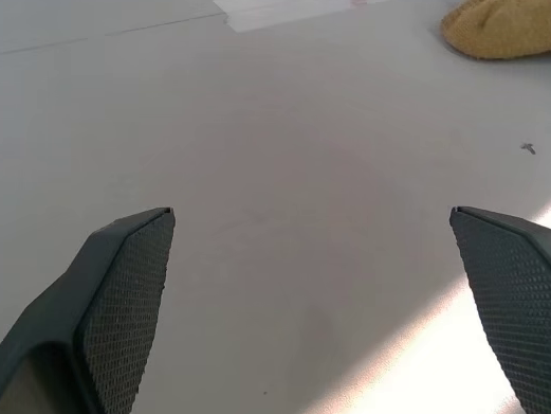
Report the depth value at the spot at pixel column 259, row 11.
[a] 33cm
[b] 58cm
[a]
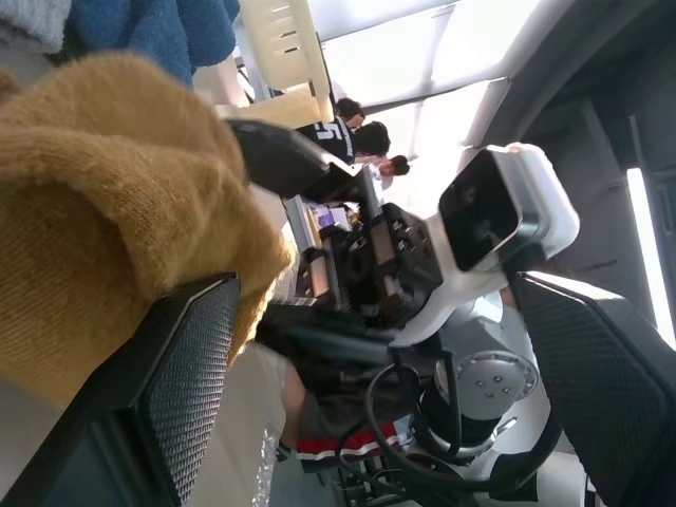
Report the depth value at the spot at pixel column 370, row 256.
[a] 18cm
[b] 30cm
[a]
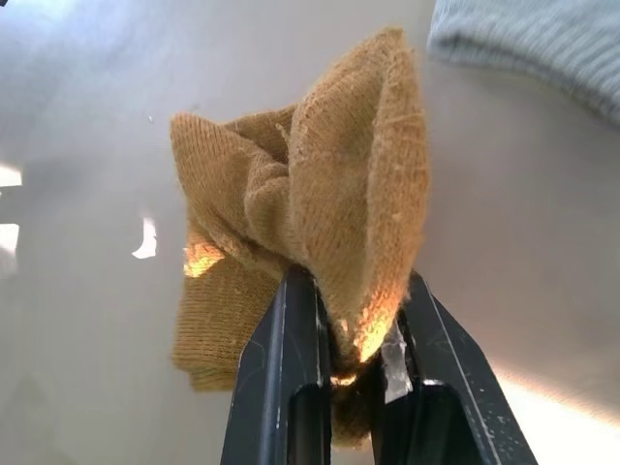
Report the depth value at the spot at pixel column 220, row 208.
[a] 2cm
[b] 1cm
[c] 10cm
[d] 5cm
[c]
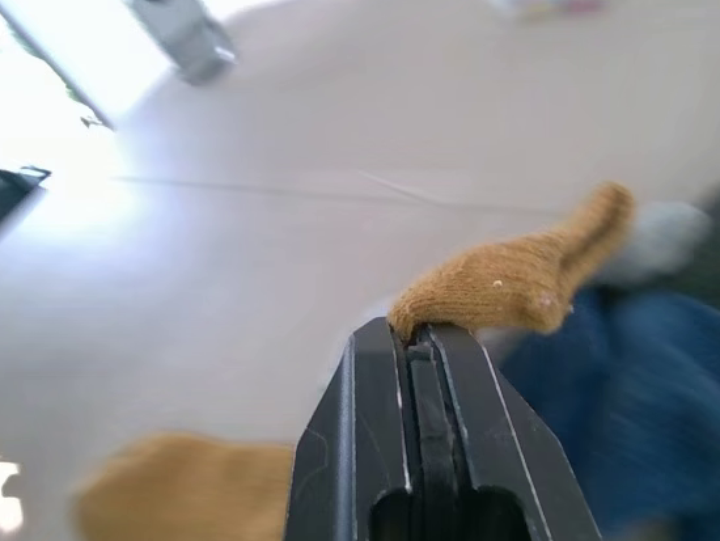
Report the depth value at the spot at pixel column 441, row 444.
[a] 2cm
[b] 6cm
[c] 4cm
[b]
